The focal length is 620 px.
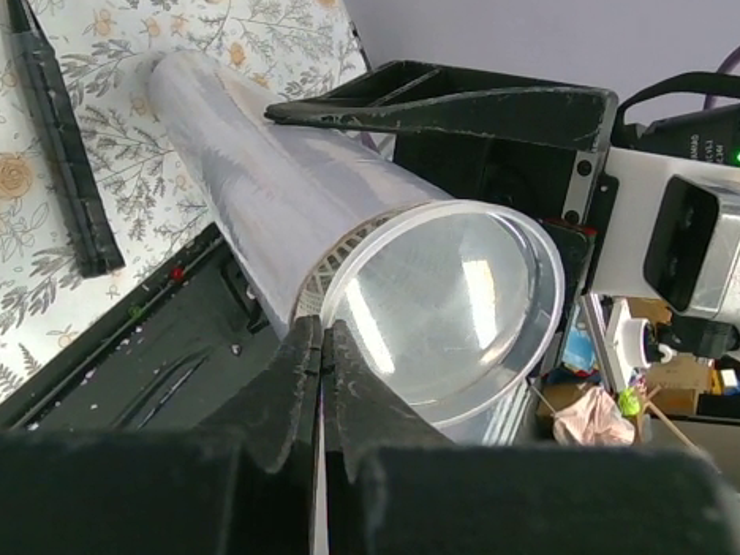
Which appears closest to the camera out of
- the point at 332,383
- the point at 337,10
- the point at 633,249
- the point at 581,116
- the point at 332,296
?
the point at 332,383

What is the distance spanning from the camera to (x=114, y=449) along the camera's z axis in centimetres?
3.3

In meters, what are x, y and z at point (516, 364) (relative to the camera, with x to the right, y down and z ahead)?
(0.040, 0.024, 0.176)

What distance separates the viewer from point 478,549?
0.03 metres

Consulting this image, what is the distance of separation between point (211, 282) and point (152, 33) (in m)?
0.21

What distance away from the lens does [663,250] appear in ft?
0.75

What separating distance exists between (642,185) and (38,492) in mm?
243

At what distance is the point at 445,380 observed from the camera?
0.18 meters

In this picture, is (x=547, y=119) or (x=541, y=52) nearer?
(x=547, y=119)

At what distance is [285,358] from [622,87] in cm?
68.9

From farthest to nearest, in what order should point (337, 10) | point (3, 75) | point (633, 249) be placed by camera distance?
1. point (337, 10)
2. point (3, 75)
3. point (633, 249)

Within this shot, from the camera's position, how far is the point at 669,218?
22.7 cm

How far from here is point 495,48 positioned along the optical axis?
718 mm

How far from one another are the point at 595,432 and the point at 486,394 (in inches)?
124.51

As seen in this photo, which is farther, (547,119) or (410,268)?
(547,119)

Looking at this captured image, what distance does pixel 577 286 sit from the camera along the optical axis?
246 mm

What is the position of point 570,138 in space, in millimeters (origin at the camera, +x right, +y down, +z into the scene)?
(71, -50, 223)

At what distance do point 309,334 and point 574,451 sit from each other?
9.5cm

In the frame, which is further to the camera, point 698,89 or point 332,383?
point 698,89

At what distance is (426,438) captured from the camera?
82 millimetres

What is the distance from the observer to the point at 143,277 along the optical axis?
0.47 metres

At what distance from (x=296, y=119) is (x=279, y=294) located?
0.306ft

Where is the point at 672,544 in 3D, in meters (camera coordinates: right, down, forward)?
(0.015, 0.013, 0.032)
